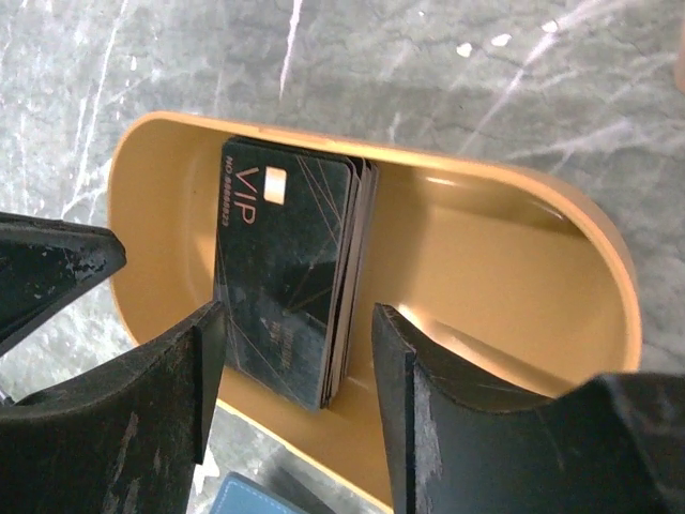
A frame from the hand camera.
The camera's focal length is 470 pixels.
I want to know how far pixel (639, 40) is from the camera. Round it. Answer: About 0.12 m.
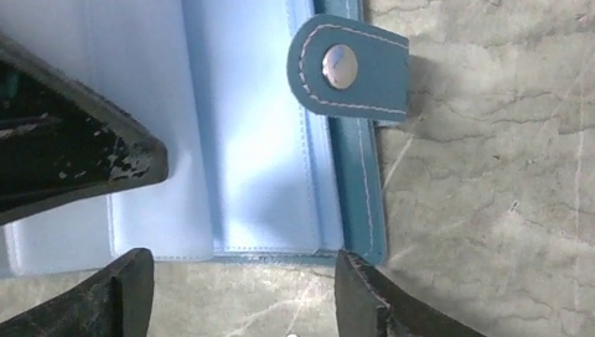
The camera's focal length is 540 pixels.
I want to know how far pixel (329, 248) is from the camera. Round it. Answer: About 0.16 m.
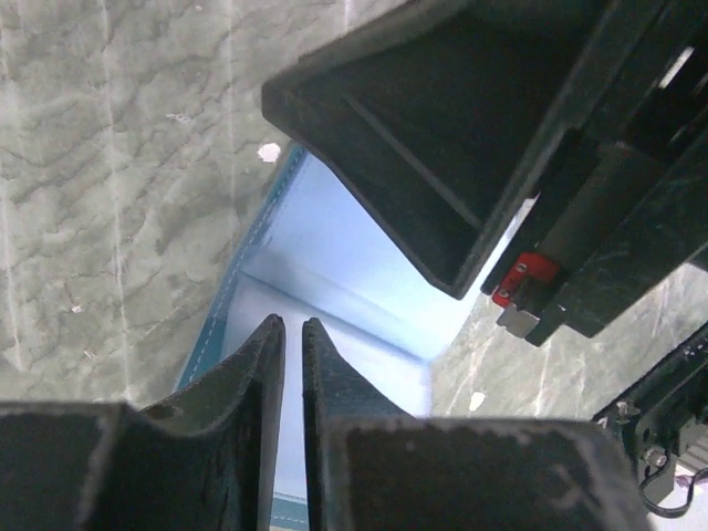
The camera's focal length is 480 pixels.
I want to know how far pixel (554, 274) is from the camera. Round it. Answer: About 0.10 m.
